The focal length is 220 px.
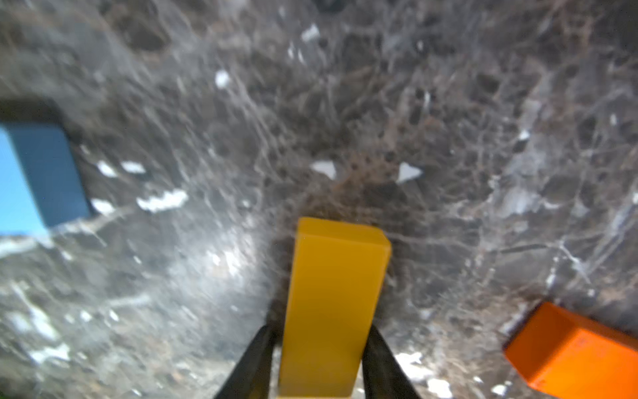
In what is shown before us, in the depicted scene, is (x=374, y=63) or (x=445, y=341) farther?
(x=445, y=341)

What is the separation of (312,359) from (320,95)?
0.08 metres

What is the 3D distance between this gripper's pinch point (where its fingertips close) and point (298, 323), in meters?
0.03

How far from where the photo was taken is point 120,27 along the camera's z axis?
0.202 feet

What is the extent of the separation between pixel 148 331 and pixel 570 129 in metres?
0.17

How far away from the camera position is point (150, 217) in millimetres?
78

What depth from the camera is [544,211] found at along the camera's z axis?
0.260 ft

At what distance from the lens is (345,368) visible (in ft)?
0.26

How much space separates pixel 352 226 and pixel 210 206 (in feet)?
0.16

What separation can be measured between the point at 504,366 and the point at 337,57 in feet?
0.45

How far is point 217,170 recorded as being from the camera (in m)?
0.07

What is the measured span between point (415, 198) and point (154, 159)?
0.287 feet

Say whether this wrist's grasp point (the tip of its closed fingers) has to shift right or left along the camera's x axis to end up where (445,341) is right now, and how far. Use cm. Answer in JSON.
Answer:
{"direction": "right", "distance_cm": 5.5}

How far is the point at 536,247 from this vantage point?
8.4 centimetres

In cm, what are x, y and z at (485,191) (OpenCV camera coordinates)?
(5.9, -0.4, 7.7)

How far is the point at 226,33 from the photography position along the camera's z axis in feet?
0.20

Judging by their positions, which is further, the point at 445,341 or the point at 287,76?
the point at 445,341

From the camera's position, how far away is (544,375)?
3.33 inches

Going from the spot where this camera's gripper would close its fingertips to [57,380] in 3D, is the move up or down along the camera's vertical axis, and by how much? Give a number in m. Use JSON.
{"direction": "down", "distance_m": 0.024}

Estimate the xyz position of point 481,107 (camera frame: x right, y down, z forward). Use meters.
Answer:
(0.051, -0.028, 0.069)

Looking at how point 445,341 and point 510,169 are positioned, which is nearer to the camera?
point 510,169

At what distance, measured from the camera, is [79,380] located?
0.331 ft

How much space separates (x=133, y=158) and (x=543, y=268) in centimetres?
15.2

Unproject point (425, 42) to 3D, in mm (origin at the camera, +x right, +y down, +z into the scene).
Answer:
(31, -43, 64)

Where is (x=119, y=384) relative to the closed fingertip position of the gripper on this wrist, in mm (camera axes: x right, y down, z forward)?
(-91, 26, 7)
